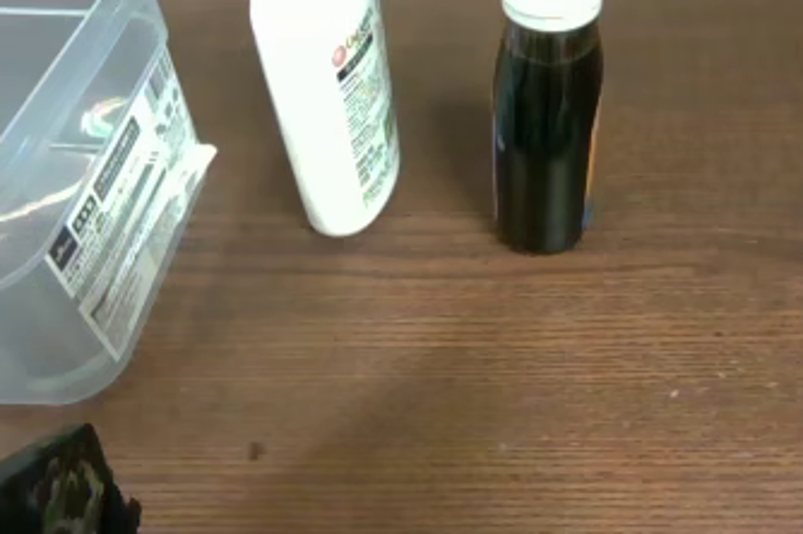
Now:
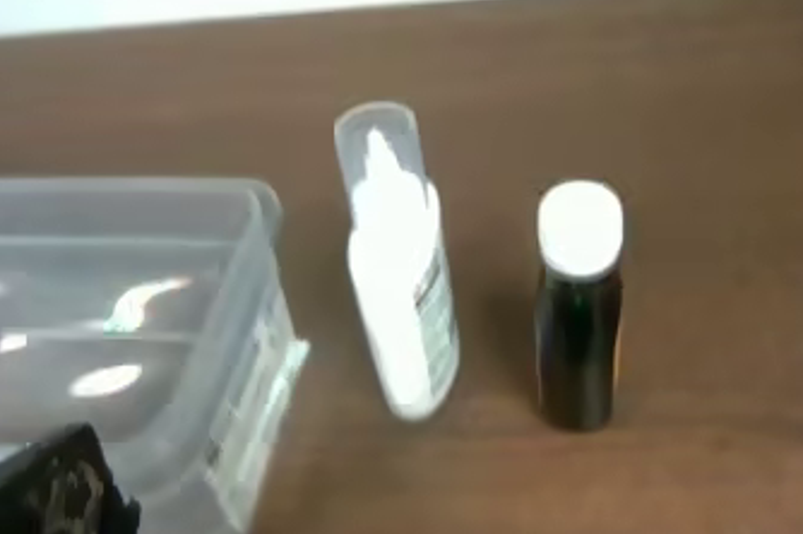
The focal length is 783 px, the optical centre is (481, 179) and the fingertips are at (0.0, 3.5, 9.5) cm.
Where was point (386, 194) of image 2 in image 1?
out of view
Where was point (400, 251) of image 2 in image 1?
[318, 4]
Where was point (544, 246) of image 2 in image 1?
out of view
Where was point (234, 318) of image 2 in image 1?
[89, 68]
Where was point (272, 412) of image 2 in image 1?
[162, 220]
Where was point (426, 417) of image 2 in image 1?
[354, 231]
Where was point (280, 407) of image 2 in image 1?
[173, 217]
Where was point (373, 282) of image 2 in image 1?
[281, 48]
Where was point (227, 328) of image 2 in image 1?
[77, 78]
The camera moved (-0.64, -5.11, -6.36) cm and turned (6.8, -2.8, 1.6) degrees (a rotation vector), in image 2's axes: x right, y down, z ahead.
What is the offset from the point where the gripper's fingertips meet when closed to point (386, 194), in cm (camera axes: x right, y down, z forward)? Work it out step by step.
Same point in image 1: out of view, so can't triangulate
Depth ≈ 28.2 cm
Right of the camera = (x − centre x) × depth / focal length = (386 − 481) × 28.2 / 783 = -3.4 cm
Down from the camera = (y − centre y) × depth / focal length = (194 − 179) × 28.2 / 783 = 0.5 cm
Offset = (right, down, depth) − fingertips = (-3.4, 0.5, 28.2) − (0.0, 3.5, 9.5) = (-3.4, -3.0, 18.7) cm
Is that point where the fingertips would close? no
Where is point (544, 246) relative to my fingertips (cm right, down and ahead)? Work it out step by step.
Same point in image 1: out of view, so can't triangulate
Depth ≈ 28.3 cm
Right of the camera = (x − centre x) × depth / focal length = (544 − 481) × 28.3 / 783 = 2.3 cm
Down from the camera = (y − centre y) × depth / focal length = (246 − 179) × 28.3 / 783 = 2.4 cm
Offset = (right, down, depth) − fingertips = (2.3, 2.4, 28.3) − (0.0, 3.5, 9.5) = (2.3, -1.1, 18.8) cm
Is that point where the fingertips would close? no
